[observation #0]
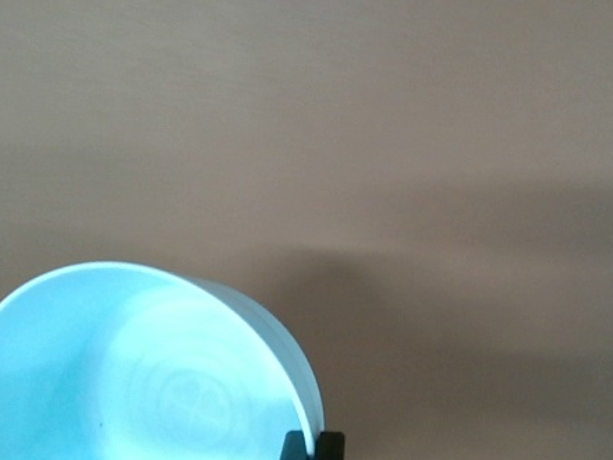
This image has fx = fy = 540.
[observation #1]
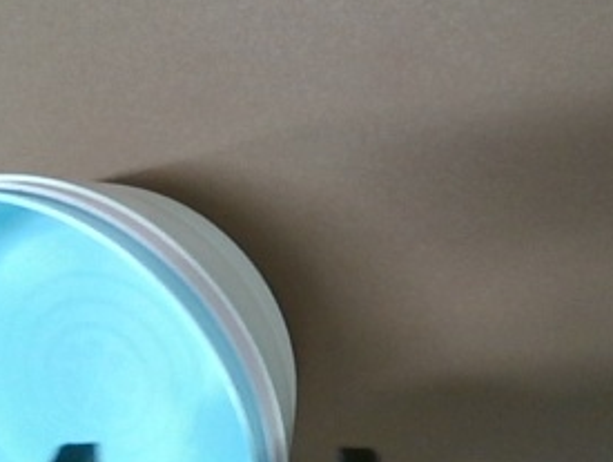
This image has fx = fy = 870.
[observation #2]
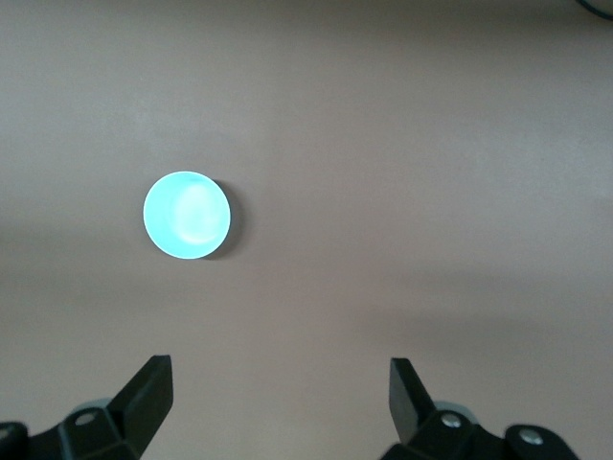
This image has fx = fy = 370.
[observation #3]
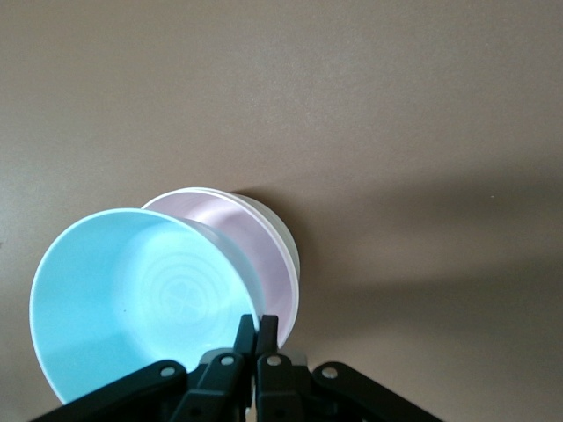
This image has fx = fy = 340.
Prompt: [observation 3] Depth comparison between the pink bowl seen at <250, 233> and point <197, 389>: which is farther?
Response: the pink bowl seen at <250, 233>

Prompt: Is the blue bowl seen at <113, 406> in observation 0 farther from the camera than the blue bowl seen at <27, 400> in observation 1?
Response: nope

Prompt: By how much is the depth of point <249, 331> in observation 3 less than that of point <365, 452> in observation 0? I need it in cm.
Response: 13.4 cm

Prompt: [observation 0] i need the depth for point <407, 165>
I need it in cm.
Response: 24.5 cm

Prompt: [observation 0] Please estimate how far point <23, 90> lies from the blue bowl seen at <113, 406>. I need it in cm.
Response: 16.5 cm

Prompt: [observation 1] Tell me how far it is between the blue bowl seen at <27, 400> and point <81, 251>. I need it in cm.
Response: 4.6 cm

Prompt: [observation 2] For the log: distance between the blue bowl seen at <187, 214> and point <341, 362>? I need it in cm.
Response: 32.0 cm

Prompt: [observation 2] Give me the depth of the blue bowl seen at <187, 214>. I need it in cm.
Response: 53.8 cm

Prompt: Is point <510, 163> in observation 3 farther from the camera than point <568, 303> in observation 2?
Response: nope

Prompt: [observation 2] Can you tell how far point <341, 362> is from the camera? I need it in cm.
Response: 56.3 cm

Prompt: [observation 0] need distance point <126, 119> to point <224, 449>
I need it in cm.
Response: 16.0 cm

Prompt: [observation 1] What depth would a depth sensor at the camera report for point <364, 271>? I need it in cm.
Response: 21.5 cm

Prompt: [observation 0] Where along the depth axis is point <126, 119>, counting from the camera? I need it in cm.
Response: 26.7 cm

